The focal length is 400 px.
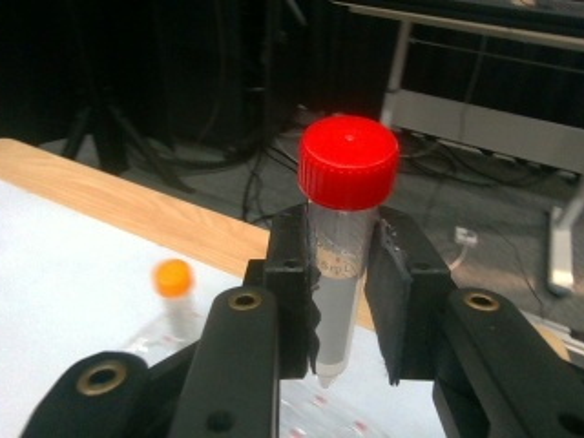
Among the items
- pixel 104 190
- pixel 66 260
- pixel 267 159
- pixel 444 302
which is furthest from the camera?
pixel 267 159

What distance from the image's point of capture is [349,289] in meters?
0.094

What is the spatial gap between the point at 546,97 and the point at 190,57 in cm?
143.9

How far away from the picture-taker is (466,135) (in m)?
1.532

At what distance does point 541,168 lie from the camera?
1.898 meters

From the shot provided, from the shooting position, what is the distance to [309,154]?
2.61 inches

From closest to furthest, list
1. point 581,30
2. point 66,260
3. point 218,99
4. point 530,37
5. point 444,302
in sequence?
point 444,302
point 66,260
point 581,30
point 530,37
point 218,99

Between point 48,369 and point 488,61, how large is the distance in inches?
71.79

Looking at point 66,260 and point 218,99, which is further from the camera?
point 218,99

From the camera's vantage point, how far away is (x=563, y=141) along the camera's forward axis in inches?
54.01

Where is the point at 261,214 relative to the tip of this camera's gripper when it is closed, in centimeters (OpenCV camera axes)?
(-12.4, -2.4, 139.3)

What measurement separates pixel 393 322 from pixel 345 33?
2.069 m

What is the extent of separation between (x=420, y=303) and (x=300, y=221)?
1.17 inches

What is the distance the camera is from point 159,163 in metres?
1.566

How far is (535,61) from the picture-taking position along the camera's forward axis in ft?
5.057

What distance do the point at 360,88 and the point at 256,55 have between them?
646 mm

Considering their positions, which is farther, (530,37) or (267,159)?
(267,159)

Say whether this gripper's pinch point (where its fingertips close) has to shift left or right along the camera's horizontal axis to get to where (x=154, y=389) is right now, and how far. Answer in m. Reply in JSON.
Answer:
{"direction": "left", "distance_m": 0.031}

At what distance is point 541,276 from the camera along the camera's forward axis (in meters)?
1.315

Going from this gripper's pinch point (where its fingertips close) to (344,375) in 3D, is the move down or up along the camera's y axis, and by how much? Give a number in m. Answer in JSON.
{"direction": "down", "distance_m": 0.115}

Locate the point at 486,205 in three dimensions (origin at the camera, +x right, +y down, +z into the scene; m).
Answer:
(0.812, -0.057, 1.636)

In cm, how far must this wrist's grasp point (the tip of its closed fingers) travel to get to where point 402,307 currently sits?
4.1

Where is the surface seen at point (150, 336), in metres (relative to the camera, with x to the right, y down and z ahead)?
(-0.116, 0.097, 0.329)

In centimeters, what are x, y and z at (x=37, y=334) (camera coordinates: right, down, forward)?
(-20.7, 9.4, 32.6)

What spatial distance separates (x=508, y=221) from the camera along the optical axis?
1552 mm

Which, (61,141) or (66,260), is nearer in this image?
(66,260)
